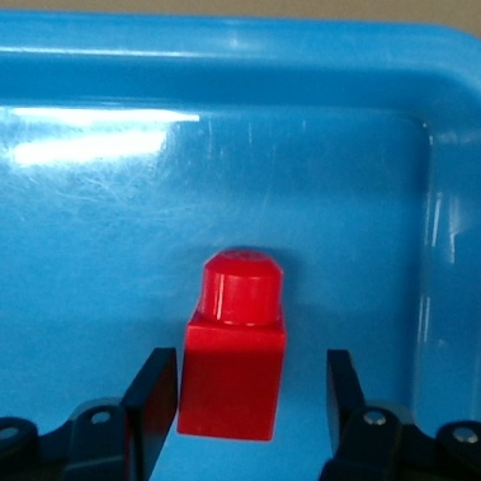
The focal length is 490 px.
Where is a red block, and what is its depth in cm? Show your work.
Position in the image: (235, 330)
Endpoints: (185, 339), (285, 349)
Size in the image = sqrt((285 - 185)^2 + (349 - 339)^2) = 100 px
Actual size: about 3.0 cm
Distance = focal length * actual size / size in the image = 490 * 3.0 / 100 = 14.7 cm
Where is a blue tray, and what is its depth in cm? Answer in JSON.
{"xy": [66, 161], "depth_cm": 16.9}
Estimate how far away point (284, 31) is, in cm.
13.6
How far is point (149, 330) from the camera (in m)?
0.179
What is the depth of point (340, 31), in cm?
13.7
